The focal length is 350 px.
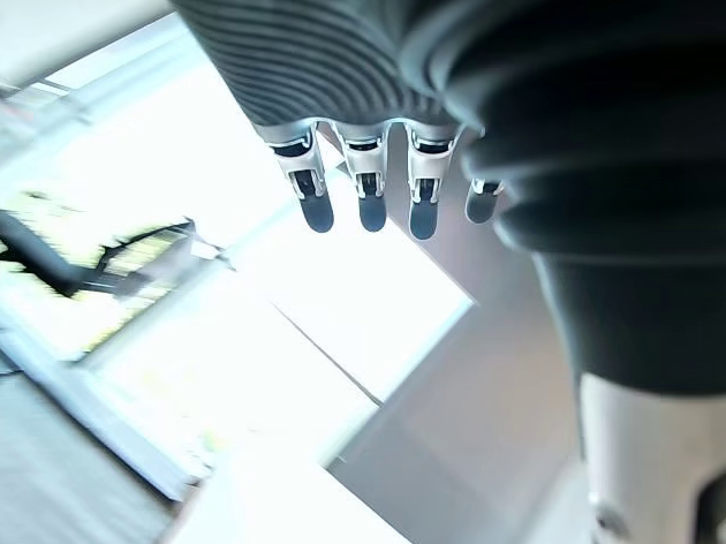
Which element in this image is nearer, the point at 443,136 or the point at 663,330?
the point at 663,330

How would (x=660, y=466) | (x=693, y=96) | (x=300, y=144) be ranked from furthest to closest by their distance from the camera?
(x=300, y=144), (x=660, y=466), (x=693, y=96)

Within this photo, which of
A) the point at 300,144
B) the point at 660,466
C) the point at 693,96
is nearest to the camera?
the point at 693,96

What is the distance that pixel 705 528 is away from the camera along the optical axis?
0.218ft

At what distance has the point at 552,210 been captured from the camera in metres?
0.060

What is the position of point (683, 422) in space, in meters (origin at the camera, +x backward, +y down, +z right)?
(-0.061, 0.027, 0.059)

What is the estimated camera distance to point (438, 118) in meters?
0.100

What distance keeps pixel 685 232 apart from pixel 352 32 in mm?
68

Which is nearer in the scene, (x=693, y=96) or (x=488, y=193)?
(x=693, y=96)

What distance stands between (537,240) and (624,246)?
0.044ft

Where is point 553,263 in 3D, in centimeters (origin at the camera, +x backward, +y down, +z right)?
(-6.5, -0.2, 3.6)

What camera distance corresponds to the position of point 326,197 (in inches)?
6.49

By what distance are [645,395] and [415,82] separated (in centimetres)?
7.5

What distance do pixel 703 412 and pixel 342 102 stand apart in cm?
9.9

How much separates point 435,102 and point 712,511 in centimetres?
10.6

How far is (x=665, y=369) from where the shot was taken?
5.9 cm

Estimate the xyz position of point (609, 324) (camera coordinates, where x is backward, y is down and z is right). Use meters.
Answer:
(-0.062, 0.010, 0.045)

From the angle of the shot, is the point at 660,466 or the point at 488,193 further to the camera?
the point at 488,193

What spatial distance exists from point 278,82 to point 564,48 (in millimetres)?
63

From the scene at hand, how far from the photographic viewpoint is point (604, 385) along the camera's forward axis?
6.7 cm

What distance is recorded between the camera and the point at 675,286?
5.4 centimetres

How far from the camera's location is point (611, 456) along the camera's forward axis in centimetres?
7.2

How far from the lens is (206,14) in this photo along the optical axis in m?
0.073
